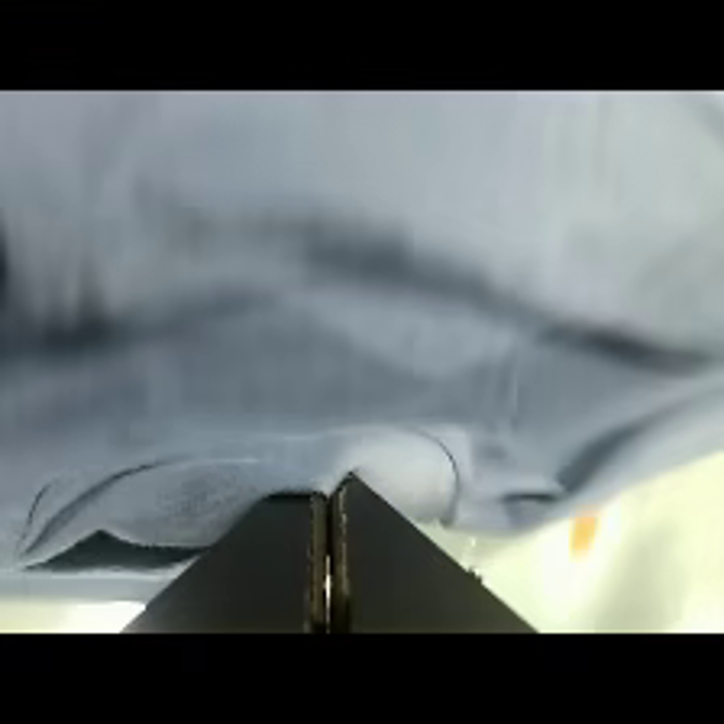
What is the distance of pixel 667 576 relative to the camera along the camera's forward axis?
620mm

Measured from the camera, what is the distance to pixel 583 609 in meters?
0.535

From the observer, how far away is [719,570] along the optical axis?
688 mm

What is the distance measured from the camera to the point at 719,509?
2.160 feet

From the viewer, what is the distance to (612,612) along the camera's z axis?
0.565 meters

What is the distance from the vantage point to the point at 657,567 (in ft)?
1.979
